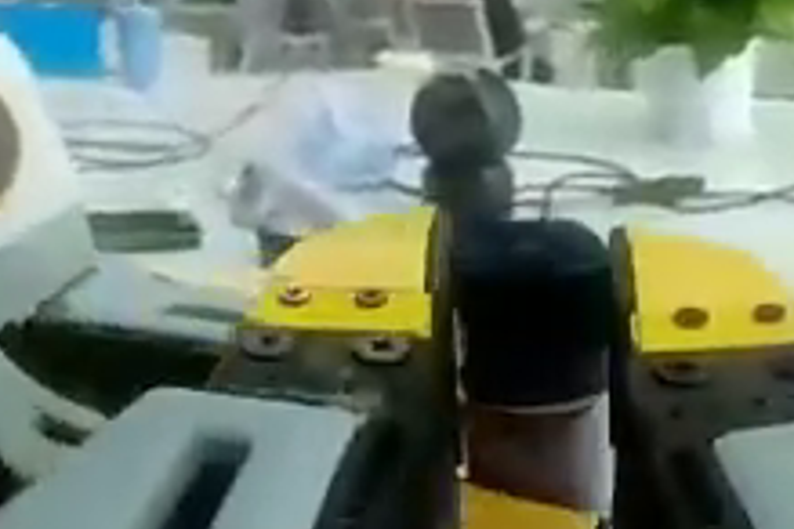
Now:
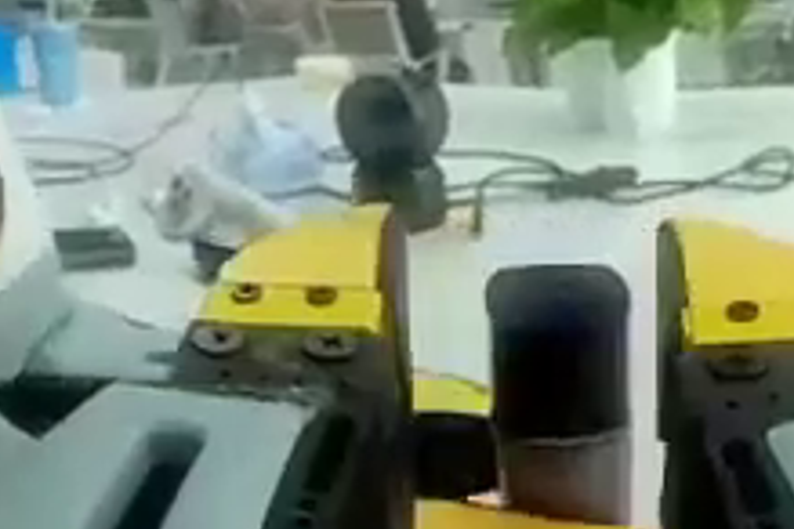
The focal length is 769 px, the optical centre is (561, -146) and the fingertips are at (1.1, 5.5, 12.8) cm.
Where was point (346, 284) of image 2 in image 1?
[396, 287]
